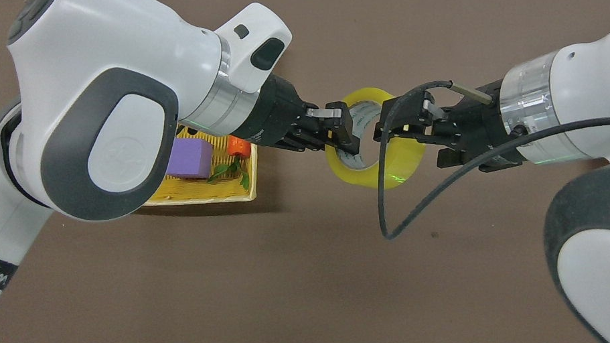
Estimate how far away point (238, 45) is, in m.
0.41
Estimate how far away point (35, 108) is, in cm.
31.5
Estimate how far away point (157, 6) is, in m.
0.36
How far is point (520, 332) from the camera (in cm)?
82.6
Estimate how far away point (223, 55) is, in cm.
40.0
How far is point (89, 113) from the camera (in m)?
0.32
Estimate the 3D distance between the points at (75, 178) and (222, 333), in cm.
62.7
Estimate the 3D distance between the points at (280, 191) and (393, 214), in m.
0.22
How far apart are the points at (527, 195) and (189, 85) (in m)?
0.69
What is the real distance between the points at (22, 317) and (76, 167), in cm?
73.2
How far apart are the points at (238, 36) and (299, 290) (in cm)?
56.8
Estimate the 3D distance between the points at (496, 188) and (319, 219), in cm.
33.6
